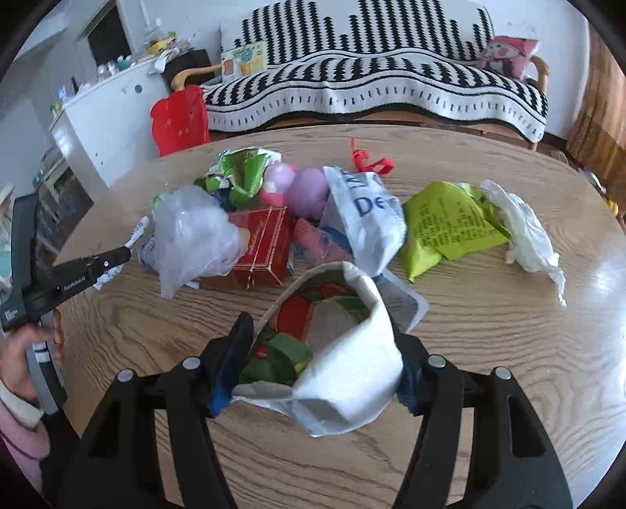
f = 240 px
deeper object, the point at (184, 166) vs the open white bag at (344, 376): The point at (184, 166)
farther of the red box at (262, 247) and the point at (368, 138): The point at (368, 138)
farther one between the lime pouch at (446, 223) and the point at (344, 163): The point at (344, 163)
camera-to-point at (495, 134) distance: 0.64 m
farther from camera (the point at (209, 192) vs the point at (209, 221)): The point at (209, 192)
distance from camera to the point at (208, 82): 1.02 m
